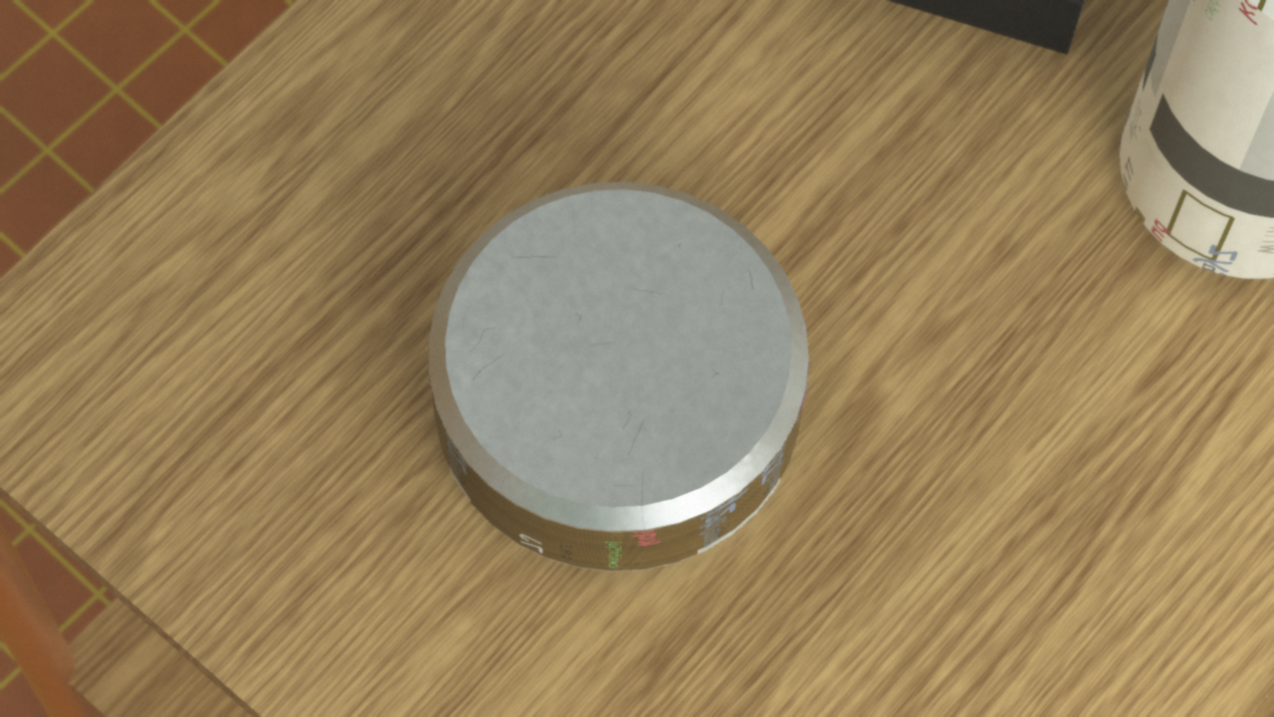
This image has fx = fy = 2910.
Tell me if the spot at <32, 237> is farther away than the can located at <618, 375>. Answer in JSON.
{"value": true}
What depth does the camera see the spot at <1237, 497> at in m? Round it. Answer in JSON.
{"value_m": 0.67}
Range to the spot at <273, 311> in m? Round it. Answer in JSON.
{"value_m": 0.69}
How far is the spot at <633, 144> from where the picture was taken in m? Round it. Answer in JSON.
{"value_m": 0.70}
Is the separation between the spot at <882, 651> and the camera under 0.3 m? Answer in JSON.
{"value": false}
